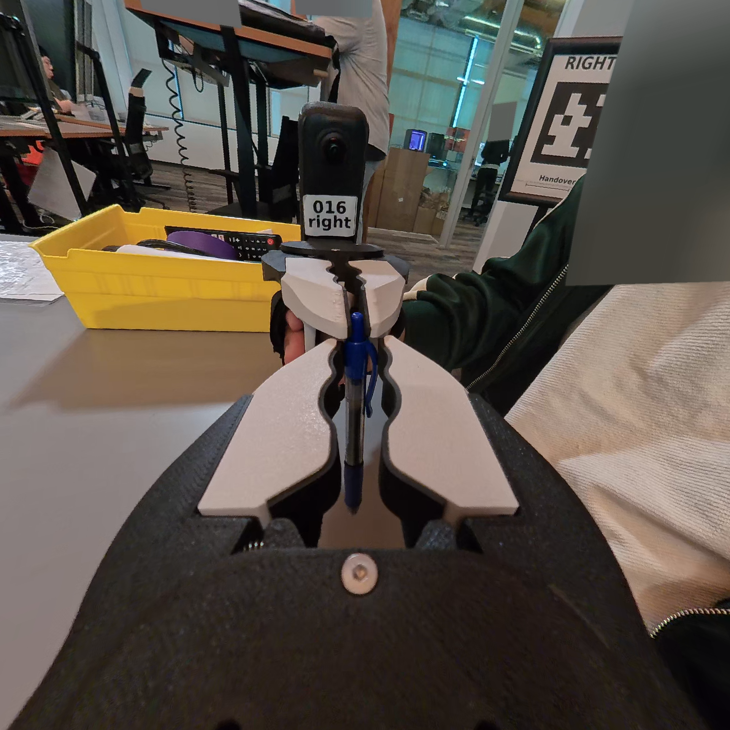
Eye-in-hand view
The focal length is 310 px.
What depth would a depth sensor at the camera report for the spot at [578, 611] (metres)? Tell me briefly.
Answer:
I'd say 0.05 m.
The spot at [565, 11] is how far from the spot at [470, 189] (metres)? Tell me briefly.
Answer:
2.68 m or so.
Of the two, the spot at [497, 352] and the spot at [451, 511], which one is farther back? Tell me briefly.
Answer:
The more distant is the spot at [497, 352].
